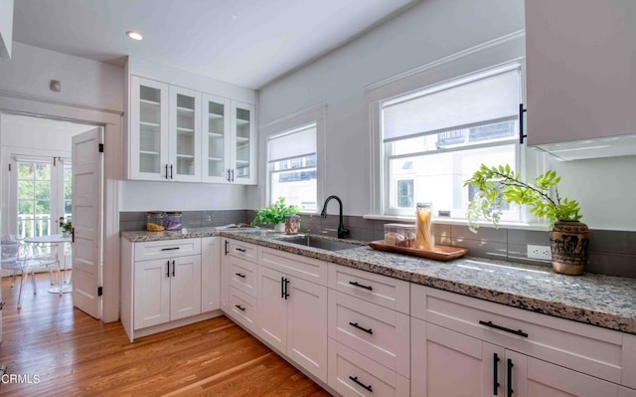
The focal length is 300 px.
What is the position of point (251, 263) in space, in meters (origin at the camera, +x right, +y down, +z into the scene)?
(-0.57, 0.56, 2.60)

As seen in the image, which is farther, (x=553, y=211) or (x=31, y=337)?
(x=31, y=337)

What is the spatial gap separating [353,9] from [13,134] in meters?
5.71

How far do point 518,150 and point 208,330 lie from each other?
2903 mm

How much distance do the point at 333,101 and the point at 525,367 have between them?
2.37 metres

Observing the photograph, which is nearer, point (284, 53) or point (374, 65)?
point (374, 65)

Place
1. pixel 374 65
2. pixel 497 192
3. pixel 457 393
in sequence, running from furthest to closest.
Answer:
pixel 374 65
pixel 497 192
pixel 457 393

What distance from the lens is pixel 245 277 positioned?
2.70m

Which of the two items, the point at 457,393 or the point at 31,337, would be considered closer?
the point at 457,393

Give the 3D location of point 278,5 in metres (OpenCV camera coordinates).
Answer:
(-0.28, -1.38, 2.15)

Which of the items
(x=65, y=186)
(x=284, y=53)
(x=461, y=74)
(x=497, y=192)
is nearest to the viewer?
(x=497, y=192)

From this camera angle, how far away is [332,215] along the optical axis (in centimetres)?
281

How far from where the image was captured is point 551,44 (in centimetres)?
114

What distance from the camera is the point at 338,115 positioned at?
2.74 metres

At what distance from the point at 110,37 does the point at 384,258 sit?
2.92 meters

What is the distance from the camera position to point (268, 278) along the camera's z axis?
2381mm

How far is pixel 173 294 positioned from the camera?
285 centimetres

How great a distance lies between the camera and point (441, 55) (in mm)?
2010

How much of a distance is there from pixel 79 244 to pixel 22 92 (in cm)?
160

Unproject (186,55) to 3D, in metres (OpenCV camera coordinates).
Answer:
(-1.28, -1.39, 2.91)

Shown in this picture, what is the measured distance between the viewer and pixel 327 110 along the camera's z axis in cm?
285

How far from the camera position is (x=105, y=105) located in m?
3.07

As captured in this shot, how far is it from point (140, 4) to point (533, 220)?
292cm
